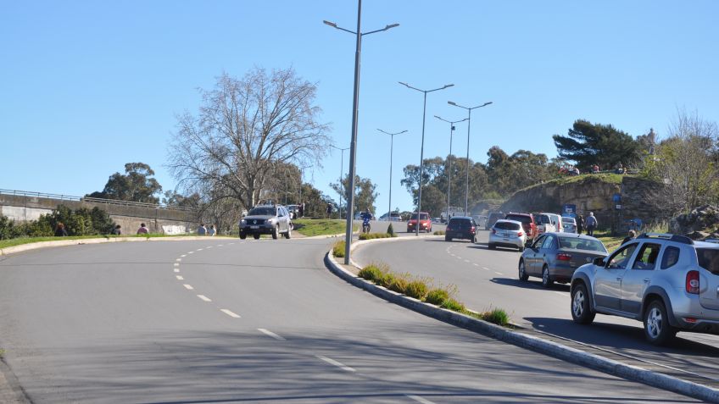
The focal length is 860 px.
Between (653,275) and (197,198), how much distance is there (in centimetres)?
6079

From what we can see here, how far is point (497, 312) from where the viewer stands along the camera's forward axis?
13.9 m

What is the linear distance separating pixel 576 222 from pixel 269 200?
25.4 meters

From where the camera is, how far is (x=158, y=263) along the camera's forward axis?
23.8 meters

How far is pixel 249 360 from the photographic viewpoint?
9836mm

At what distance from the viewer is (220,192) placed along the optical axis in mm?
68938

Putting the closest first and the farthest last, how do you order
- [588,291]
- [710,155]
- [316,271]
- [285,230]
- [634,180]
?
[588,291]
[316,271]
[285,230]
[710,155]
[634,180]

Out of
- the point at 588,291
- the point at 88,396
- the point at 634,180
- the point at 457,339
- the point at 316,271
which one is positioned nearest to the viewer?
the point at 88,396

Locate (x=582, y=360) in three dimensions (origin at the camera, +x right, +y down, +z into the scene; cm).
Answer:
(288, 205, 1106)

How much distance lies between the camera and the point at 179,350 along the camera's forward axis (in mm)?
10375

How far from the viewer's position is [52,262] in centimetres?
2300

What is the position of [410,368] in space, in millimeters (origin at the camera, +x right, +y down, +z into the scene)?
(590, 1922, 9836)

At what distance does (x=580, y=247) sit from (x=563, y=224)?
3890 cm

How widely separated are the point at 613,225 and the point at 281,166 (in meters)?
26.0

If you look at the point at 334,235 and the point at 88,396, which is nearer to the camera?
the point at 88,396

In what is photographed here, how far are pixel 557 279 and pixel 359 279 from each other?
6.05 metres

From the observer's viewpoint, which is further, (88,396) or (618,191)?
(618,191)

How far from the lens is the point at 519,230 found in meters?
43.8

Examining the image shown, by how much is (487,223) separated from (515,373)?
2713 inches

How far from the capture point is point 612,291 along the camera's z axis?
1420cm

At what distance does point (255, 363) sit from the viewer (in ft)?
31.6

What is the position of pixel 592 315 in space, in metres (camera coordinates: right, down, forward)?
(4.14, 2.02, 15.20)

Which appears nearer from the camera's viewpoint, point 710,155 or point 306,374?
point 306,374
